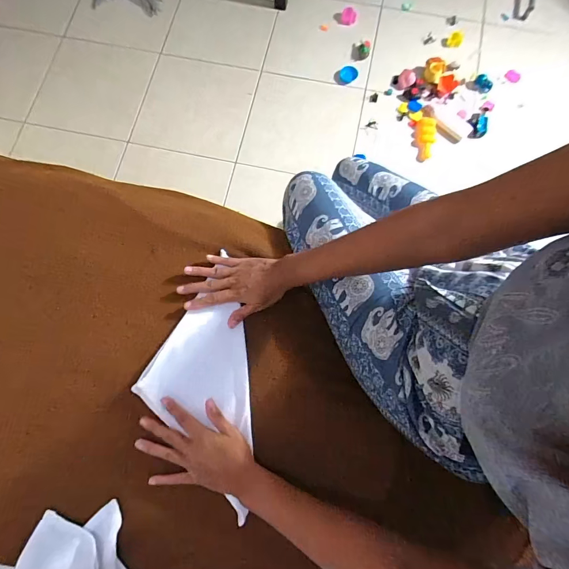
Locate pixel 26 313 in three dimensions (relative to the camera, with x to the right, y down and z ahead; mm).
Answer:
(-388, 43, 531)

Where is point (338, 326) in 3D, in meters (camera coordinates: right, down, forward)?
(0.083, 0.064, 0.543)

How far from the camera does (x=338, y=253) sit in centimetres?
47.8

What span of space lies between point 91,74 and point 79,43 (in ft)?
0.36

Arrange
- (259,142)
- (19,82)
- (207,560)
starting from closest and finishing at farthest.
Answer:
(207,560) → (259,142) → (19,82)

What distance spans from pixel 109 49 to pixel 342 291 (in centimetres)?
156.7

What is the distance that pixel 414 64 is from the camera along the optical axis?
139.0cm

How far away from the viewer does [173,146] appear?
1263 mm

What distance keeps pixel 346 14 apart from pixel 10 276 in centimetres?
157.6

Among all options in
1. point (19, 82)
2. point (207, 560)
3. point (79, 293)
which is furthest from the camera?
point (19, 82)

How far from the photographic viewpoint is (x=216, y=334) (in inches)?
20.54

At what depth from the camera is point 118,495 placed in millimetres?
472

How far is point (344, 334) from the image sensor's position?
0.54 m

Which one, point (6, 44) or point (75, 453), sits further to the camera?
point (6, 44)

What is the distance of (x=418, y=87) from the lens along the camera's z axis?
1339mm

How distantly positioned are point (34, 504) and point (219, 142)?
3.770 feet

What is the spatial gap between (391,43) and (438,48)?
202 millimetres

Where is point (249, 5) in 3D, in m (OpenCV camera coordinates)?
(-0.146, -1.147, 1.451)

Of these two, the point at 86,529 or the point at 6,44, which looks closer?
the point at 86,529

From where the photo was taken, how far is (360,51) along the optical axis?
136.4 cm

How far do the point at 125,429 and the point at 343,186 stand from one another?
1.822ft

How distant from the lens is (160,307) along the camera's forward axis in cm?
53.6

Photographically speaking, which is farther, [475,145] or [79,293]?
[475,145]
